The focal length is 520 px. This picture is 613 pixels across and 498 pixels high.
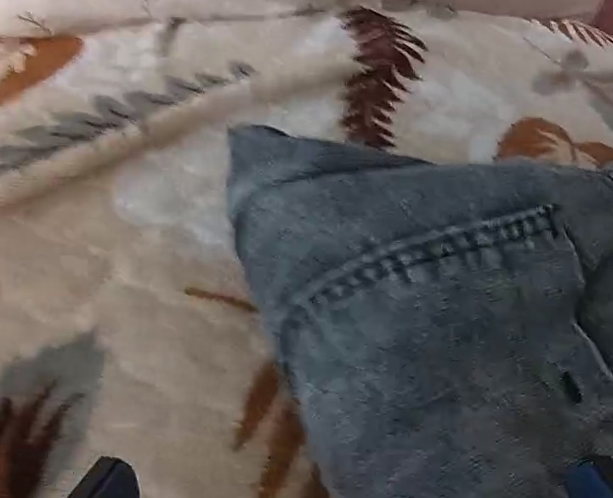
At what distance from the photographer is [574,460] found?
0.386 feet

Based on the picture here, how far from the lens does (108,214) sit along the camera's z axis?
0.208 metres

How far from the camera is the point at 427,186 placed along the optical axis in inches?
6.09

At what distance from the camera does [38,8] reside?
0.278 m

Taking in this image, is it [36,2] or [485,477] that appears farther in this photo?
[36,2]

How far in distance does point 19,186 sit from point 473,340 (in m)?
0.187

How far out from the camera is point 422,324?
0.131 meters

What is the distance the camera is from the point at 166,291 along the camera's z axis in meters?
0.191

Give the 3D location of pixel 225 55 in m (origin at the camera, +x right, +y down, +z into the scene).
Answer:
(-0.051, -0.121, 0.309)

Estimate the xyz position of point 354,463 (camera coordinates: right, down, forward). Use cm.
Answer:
(1.2, 5.4, 12.5)

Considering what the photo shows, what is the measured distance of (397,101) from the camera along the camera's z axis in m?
0.301

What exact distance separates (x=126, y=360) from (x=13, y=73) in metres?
0.213

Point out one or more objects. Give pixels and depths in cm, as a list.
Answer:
- folded denim pants [495,370]: 12.7 cm

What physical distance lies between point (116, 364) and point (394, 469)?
10.1 cm

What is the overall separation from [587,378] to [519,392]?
2.6 centimetres

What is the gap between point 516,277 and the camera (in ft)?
0.458

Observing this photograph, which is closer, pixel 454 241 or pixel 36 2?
pixel 454 241

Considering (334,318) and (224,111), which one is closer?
(334,318)
